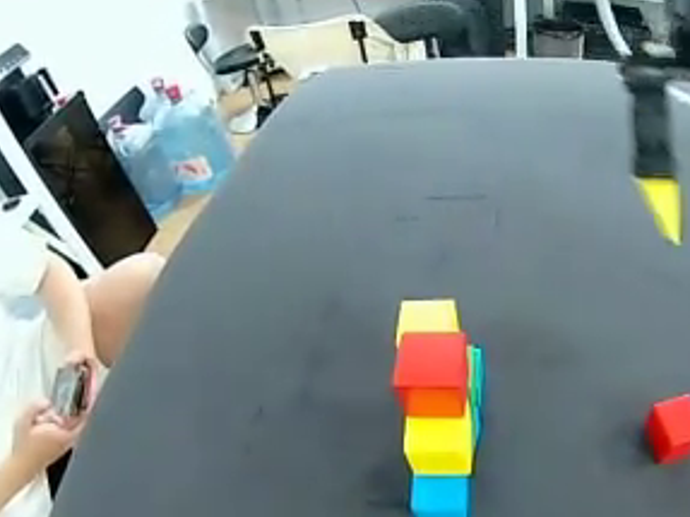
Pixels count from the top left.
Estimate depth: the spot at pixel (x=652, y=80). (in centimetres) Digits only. 22.2
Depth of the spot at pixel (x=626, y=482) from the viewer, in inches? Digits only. 9.9
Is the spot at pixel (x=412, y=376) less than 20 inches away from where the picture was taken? Yes
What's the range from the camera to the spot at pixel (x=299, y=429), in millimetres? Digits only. 346
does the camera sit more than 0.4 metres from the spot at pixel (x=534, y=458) No
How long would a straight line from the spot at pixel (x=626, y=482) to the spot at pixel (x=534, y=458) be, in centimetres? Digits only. 6.2
